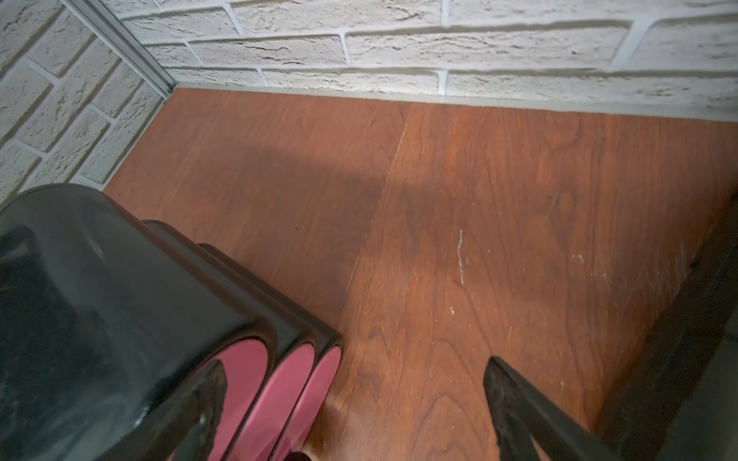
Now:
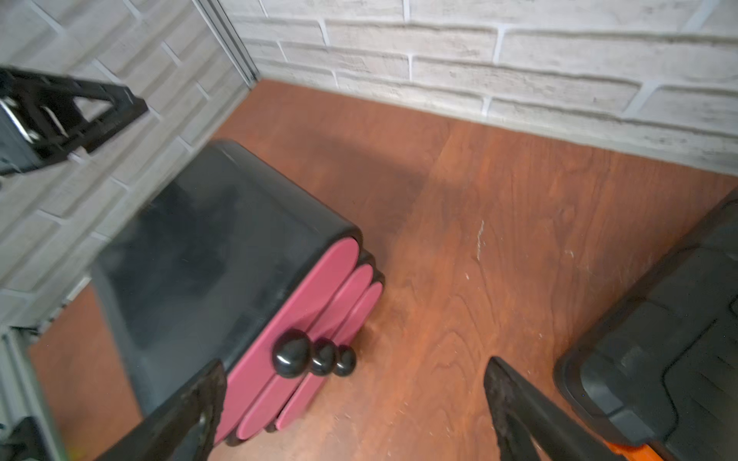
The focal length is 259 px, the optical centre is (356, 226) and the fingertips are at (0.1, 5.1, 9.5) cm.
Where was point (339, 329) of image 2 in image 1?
[278, 446]
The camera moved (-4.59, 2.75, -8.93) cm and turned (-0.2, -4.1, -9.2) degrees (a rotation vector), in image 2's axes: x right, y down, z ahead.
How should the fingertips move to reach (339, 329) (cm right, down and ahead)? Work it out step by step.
In image 1: (278, 446)
Lens distortion: small
Without the rotation = (278, 446) rotated by (0.2, 4.1, 9.2) degrees = (265, 426)
Shift in y = 426 - 329 = 97 px
Pixels from centre = 426 - 226 = 200 px
Depth = (focal length · move down - pixels from centre · move ahead) / shift = (259 · 2.75 - 200 · (-8.93)) / 97 = (712.25 - (-1786)) / 97 = 2498.25 / 97 = 25.8 cm
Right of the camera ≈ -1.7 cm
Down from the camera ≈ 9.6 cm
Offset = (right, down, depth) - fingertips = (-1.7, 9.6, 25.8) - (0.1, 5.1, 9.5) = (-1.8, 4.5, 16.3) cm
Is that point where the fingertips would close? no
